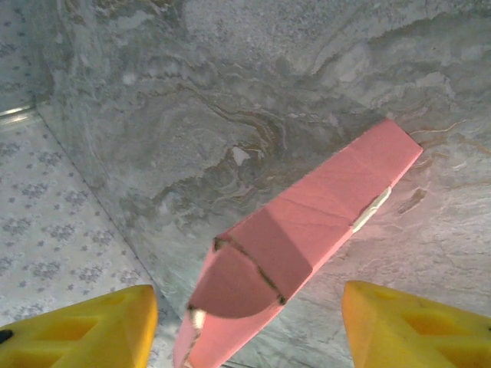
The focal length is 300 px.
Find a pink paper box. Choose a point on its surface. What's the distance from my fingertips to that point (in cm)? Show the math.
Where the fingertips would meet: pixel (249, 297), depth: about 9.3 cm
Pink paper box: pixel (261, 261), depth: about 10.0 cm
Forward = object depth - fingertip depth = 10.0 - 9.3 = 0.7 cm
Right of the fingertips: about 0.4 cm
Down from the fingertips: about -1.0 cm
Total distance = sqrt(forward^2 + right^2 + down^2) = sqrt(0.7^2 + 0.4^2 + (-1.0)^2) = 1.3 cm
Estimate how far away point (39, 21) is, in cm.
45.3
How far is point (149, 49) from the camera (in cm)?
29.8
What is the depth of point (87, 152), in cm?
59.4
